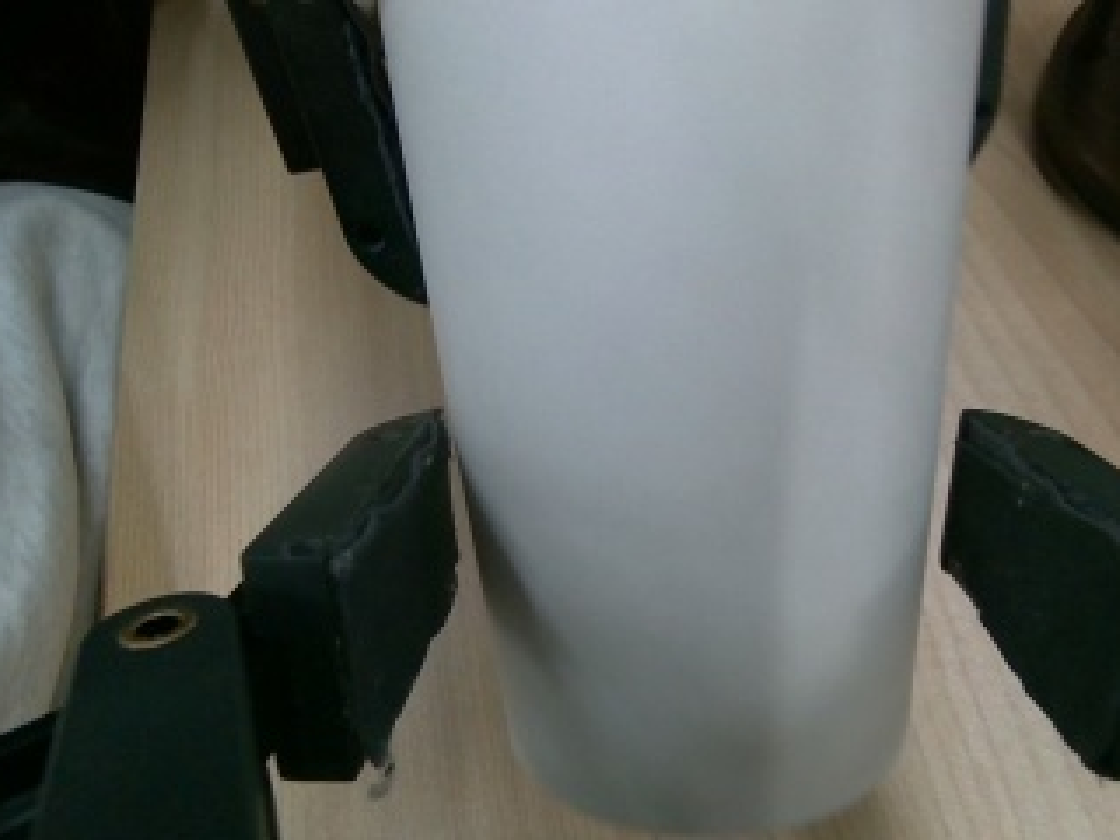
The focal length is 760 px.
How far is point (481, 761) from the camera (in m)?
0.16
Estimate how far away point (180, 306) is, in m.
0.23
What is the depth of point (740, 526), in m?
0.07
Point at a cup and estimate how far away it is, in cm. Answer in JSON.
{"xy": [687, 404], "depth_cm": 6.8}
